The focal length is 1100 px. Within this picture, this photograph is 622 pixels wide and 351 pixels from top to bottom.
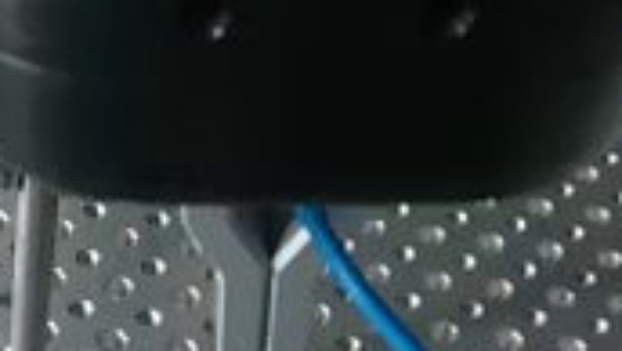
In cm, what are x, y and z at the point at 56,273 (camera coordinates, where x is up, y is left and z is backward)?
(-2.9, 7.6, -32.0)

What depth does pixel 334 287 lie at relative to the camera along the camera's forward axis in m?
0.34

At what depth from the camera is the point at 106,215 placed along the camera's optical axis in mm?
338

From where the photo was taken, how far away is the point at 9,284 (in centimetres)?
31.1

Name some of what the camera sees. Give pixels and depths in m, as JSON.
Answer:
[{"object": "thin shiny post", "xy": [27, 305], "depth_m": 0.226}]

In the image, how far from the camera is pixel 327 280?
341 mm

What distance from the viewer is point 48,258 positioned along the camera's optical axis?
218mm

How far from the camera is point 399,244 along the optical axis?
360 mm

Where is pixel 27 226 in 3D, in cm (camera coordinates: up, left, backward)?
(-1.0, 5.5, -21.0)

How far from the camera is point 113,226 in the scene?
1.103ft

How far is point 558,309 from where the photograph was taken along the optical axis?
35.5 cm
